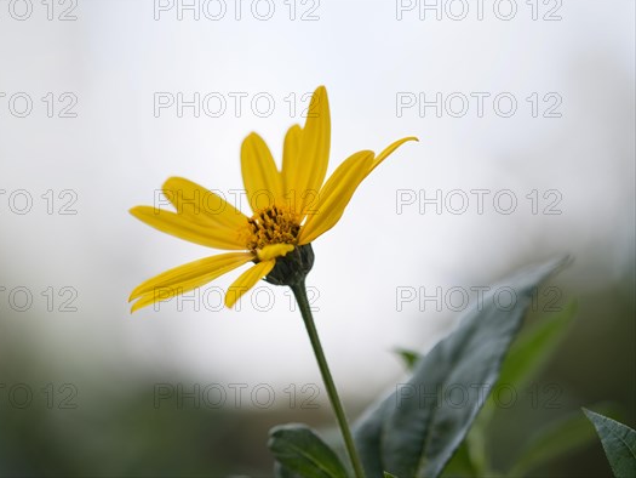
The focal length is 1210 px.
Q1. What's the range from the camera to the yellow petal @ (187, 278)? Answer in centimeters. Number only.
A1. 28.2

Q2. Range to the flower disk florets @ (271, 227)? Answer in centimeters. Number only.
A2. 29.6

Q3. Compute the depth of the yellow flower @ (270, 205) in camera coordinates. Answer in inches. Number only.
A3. 11.8

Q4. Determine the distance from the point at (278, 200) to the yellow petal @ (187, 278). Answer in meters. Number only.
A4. 0.033

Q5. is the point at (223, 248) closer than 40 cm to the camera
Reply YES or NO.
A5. YES

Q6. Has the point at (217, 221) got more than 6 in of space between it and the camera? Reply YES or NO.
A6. YES

